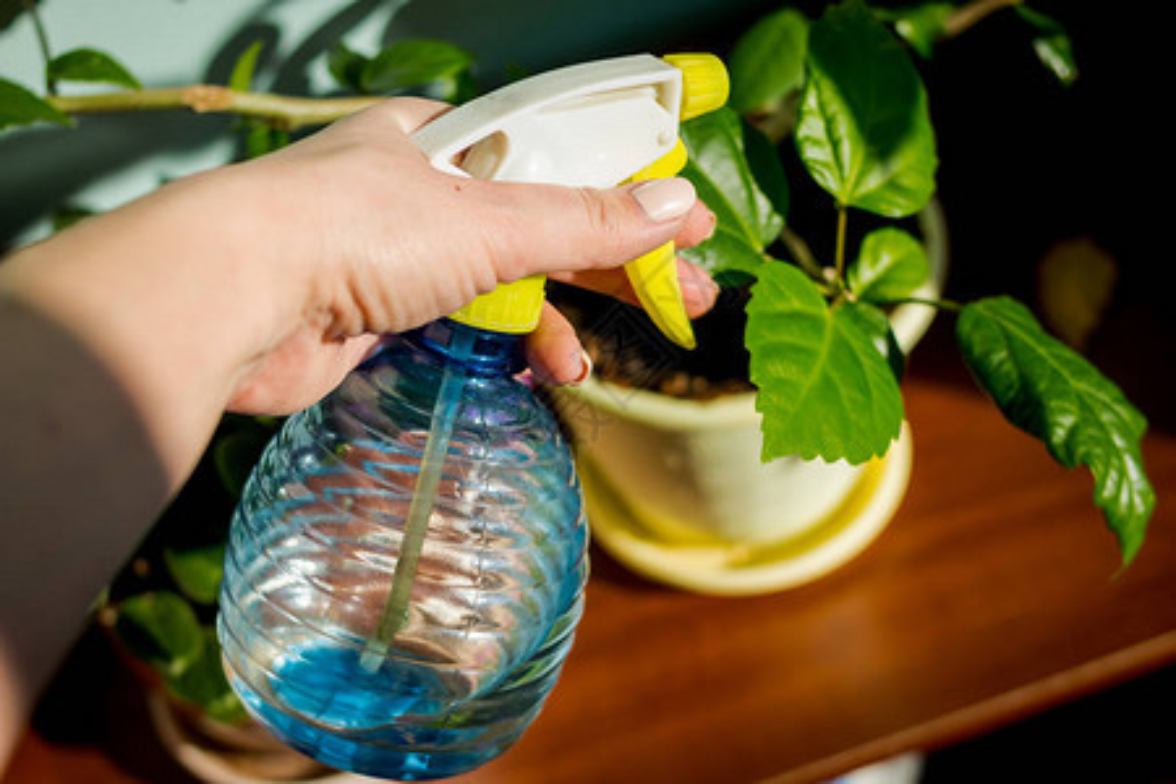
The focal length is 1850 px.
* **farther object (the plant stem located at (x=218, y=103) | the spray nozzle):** the plant stem
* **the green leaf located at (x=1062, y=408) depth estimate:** 59.6 centimetres
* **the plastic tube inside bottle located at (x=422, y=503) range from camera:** 57.8 centimetres
